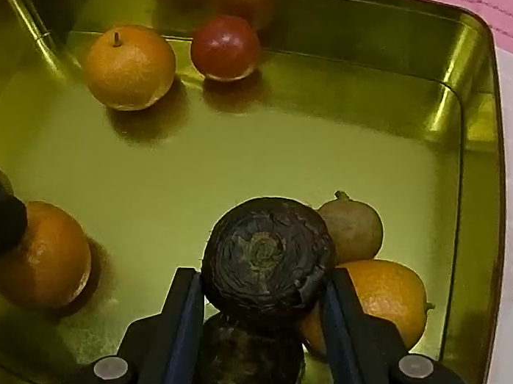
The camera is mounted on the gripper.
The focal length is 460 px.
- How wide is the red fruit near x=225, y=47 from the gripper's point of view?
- Maybe 1.3 inches.
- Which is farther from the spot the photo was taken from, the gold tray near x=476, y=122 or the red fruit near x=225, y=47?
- It's the red fruit.
